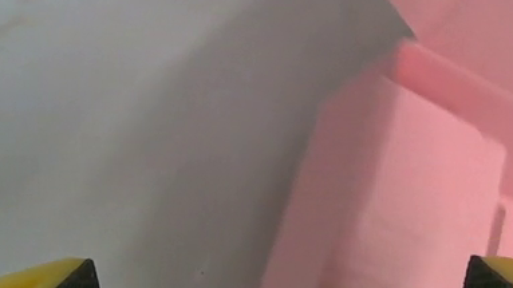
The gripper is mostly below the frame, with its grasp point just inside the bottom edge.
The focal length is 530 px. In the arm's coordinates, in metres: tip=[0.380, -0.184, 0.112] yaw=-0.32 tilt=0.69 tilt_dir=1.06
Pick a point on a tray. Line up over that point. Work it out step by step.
Tray: at (381, 237)
Where the gripper would land: (241, 249)
Gap right in the picture ≈ 0.027 m
Gap up in the picture ≈ 0.007 m
Picture right, in the arm's axes = (cos(yaw), sin(yaw)) = (cos(-0.32), sin(-0.32)) = (0.949, -0.315)
Picture up, in the arm's axes = (-sin(yaw), cos(yaw)) = (0.315, 0.949)
Move = gap right × picture right + gap up × picture up = 0.027 × (0.949, -0.315) + 0.007 × (0.315, 0.949) = (0.028, -0.002) m
Target = tip + move = (0.380, -0.184) + (0.028, -0.002) = (0.408, -0.186) m
Length of the move = √(0.028² + (-0.002)²) = 0.028 m
Lined up already (within 0.02 m)? 0.028 ≥ 0.02, so no
